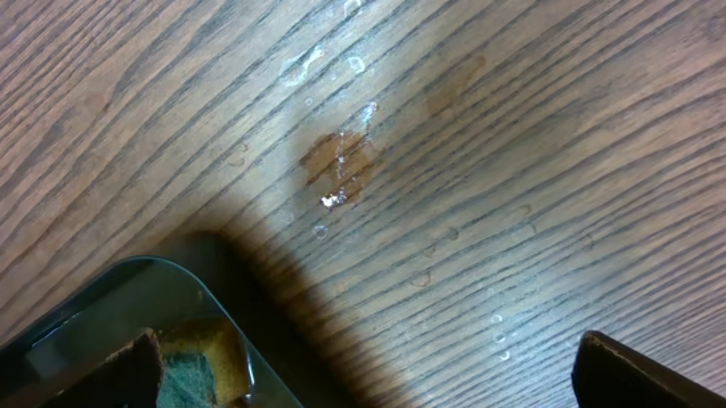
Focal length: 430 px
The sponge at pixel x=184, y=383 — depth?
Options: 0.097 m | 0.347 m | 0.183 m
0.183 m

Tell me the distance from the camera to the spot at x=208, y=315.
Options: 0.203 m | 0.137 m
0.203 m

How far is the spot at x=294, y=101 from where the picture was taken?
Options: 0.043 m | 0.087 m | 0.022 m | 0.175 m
0.175 m

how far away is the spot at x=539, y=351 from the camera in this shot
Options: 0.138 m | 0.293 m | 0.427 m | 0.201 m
0.201 m

